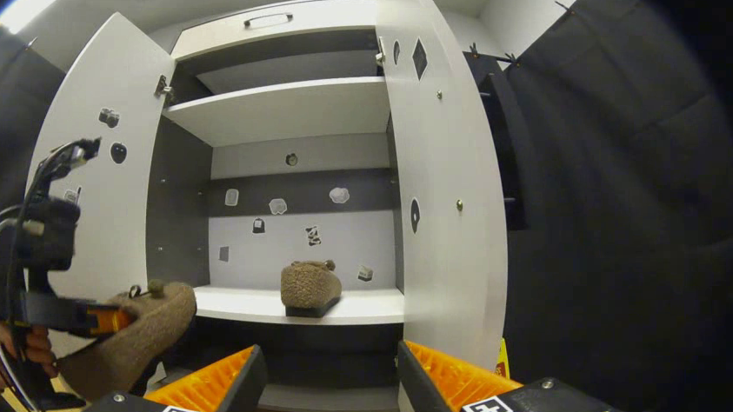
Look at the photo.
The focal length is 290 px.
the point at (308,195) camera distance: 74.3 cm
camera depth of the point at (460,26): 139.8 cm
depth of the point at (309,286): 40.4 cm
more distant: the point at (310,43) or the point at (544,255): the point at (544,255)
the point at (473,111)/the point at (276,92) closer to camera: the point at (473,111)
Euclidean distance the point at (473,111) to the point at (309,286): 35.5 cm
